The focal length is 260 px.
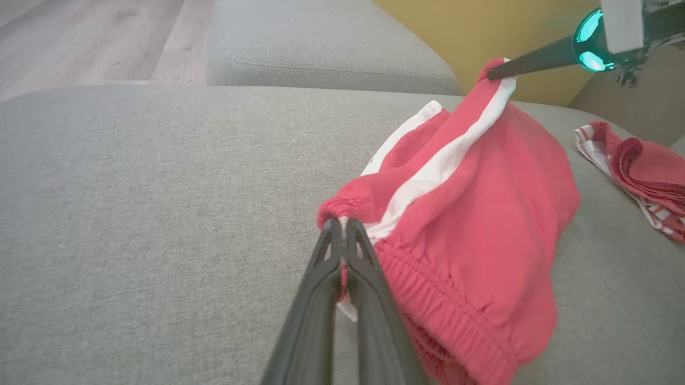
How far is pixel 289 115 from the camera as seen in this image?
0.282 metres

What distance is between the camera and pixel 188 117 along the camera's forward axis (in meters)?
0.255

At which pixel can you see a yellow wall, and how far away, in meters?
[481,26], 0.593 meters

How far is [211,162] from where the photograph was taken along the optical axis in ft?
0.702

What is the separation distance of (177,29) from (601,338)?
185.2cm

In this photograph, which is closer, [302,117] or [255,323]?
[255,323]

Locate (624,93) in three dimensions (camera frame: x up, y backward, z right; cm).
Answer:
(26.8, -59.2, 68.3)

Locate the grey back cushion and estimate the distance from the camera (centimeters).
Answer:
[321,48], 50.8 centimeters

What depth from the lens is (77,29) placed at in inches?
44.95

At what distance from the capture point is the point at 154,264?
0.153 meters

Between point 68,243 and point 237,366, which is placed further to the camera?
point 68,243

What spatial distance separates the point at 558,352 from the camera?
0.543 feet

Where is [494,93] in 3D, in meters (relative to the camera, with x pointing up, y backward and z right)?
(0.107, -0.249, 0.147)

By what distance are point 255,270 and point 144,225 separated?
81 mm

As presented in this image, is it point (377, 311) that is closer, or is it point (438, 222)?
point (377, 311)

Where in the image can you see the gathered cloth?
(481,225)

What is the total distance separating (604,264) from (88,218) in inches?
15.81

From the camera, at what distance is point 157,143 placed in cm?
22.2

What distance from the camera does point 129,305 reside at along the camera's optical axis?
0.137 meters

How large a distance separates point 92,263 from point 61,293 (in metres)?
0.020
